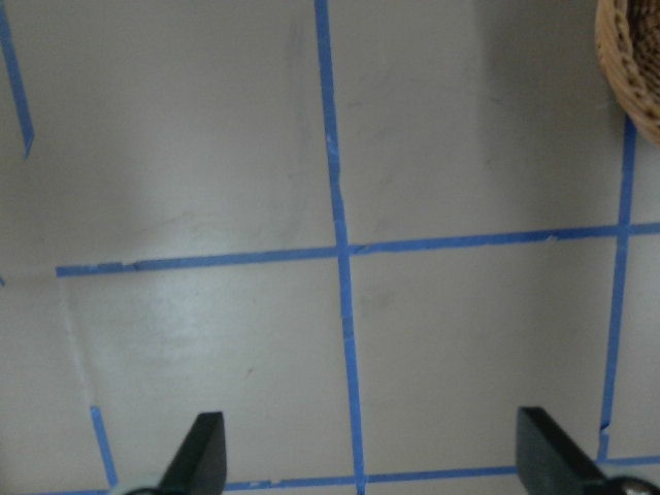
Determine the distance from the spot at (43,295) to the spot at (192,230). Answer in a sentence. In the real scene, the spot at (43,295) and the spot at (192,230) are separated by 14.8 cm, point to point.
How far does the spot at (246,349) lie from the point of view of this shot? Tell me briefly. The scene depth at the spot at (246,349) is 43.4 cm.
What's the length of the vector from the spot at (382,187) to the spot at (251,192)? Answer in a sentence. The actual distance between the spot at (382,187) and the spot at (251,192) is close to 10.7 cm.
Estimate depth: the spot at (41,263). Answer in a sentence. The distance between the lens and the spot at (41,263) is 41.2 cm.
The spot at (246,349) to the spot at (41,263), how far? Answer in a sentence. distance from the spot at (246,349) to the spot at (41,263) is roughly 19.1 cm
